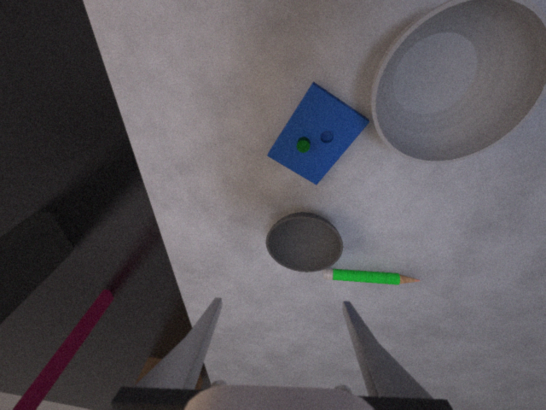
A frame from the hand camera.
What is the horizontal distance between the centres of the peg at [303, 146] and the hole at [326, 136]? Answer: roughly 2.4 cm
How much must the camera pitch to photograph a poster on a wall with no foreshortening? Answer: roughly 52 degrees
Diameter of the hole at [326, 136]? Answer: roughly 1.3 cm
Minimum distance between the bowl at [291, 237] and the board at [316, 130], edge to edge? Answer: roughly 3.4 cm
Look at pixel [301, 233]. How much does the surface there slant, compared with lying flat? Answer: roughly 0 degrees
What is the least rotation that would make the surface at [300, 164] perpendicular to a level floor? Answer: roughly 90 degrees
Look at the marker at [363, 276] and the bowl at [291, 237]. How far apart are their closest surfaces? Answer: roughly 3.4 cm
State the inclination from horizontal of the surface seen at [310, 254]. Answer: roughly 51 degrees
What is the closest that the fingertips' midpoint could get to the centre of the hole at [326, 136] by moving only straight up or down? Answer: roughly 2.7 cm
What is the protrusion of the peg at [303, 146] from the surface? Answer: roughly 0.9 cm
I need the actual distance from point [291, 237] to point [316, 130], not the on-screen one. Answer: roughly 15.5 cm
